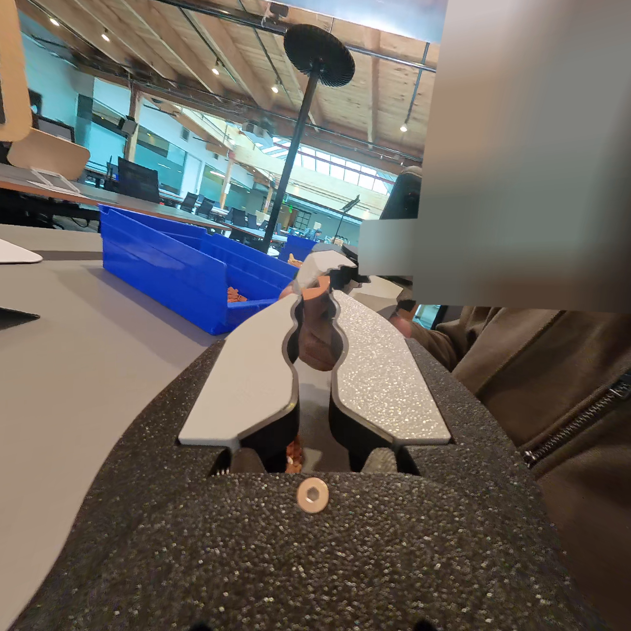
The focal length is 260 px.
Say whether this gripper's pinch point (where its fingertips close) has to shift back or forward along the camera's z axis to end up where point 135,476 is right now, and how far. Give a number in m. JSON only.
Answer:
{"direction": "back", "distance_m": 0.088}

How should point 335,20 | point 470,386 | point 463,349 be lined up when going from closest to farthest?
1. point 470,386
2. point 463,349
3. point 335,20

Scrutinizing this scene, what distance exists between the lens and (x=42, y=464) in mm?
150

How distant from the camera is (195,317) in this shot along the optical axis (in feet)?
1.205

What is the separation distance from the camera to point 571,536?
14.9cm

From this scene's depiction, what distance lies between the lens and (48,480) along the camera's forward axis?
0.144 metres

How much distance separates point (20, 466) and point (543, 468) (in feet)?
1.044

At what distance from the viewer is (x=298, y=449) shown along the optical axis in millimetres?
219

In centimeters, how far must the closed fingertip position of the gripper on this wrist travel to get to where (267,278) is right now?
41.4

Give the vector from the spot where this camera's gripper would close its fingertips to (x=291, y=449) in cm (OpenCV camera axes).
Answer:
(-1.8, 11.6, 6.7)

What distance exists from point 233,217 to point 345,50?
3854 mm

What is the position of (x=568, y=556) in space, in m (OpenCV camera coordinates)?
(0.139, 0.133, 0.146)

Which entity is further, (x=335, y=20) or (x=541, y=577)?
(x=335, y=20)

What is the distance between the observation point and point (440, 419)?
0.068 metres

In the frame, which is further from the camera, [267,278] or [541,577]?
[267,278]

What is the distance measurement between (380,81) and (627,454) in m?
5.248

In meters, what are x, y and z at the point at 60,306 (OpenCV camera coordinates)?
(-0.293, -0.010, 0.304)

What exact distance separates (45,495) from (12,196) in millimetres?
2012

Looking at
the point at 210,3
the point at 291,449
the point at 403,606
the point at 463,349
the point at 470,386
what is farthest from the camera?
the point at 210,3

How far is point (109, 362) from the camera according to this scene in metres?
0.245

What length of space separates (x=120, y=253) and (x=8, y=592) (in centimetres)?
42.1

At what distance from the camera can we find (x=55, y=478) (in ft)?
0.479

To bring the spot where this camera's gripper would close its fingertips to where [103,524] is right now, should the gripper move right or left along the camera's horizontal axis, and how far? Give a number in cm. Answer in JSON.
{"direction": "left", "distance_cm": 3.9}

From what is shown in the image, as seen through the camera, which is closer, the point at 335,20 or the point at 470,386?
the point at 470,386

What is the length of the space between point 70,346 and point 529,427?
0.402 meters

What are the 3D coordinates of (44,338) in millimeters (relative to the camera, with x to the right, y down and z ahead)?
(-252, 22, 246)

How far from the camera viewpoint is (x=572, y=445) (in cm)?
17.0
